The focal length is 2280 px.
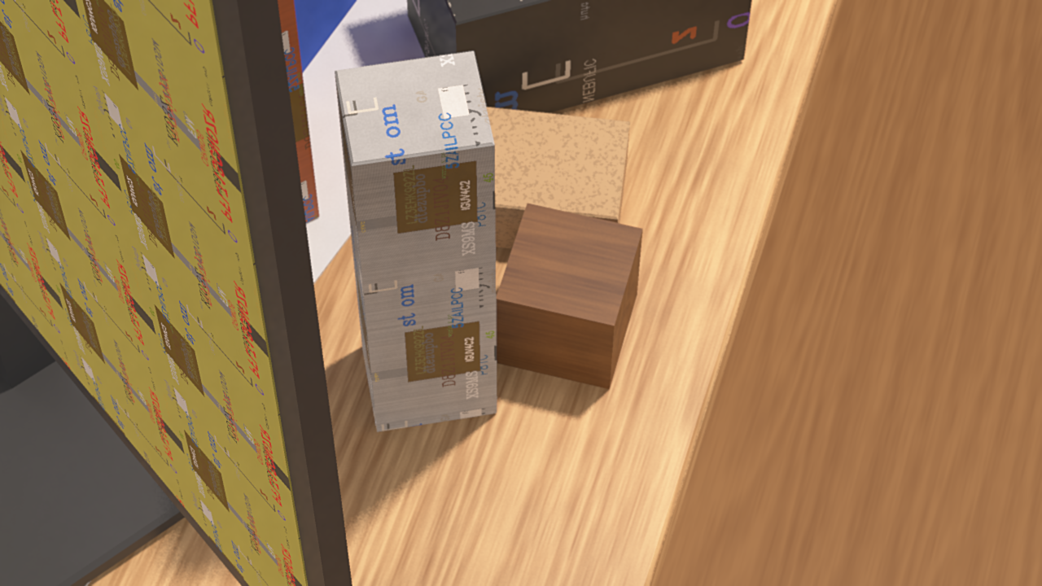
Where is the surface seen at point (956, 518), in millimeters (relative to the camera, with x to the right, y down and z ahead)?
(294, 153, 1541)

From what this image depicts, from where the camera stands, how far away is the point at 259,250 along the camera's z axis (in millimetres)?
461

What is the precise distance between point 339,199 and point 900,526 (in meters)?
0.72

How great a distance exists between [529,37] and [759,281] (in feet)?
2.52

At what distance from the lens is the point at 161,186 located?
493mm

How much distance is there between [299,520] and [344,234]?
36.4cm

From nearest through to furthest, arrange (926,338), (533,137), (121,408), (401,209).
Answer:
(121,408) < (401,209) < (533,137) < (926,338)

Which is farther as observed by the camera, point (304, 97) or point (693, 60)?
point (693, 60)

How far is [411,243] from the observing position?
0.77 m

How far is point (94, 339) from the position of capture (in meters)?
0.64

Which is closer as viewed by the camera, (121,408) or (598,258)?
(121,408)

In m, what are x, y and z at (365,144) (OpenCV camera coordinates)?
(-0.050, -0.048, 0.729)

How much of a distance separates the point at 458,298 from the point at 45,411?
173mm

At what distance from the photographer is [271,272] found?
0.46m

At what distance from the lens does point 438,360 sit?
2.728ft

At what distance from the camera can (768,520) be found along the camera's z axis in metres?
1.54

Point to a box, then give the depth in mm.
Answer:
(422, 236), 764 mm

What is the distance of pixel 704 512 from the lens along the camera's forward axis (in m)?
1.54
